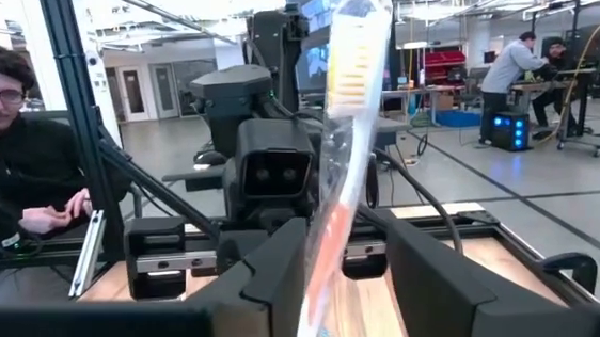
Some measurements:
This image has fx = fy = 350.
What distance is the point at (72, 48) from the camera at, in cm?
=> about 58.6 centimetres
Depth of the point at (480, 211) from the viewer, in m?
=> about 0.693 metres
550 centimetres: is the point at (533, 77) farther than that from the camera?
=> no
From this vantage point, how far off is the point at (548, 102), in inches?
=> about 169.4 inches
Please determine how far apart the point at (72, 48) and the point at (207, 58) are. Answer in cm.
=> about 433.9 centimetres
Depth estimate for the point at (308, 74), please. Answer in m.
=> about 1.272 metres
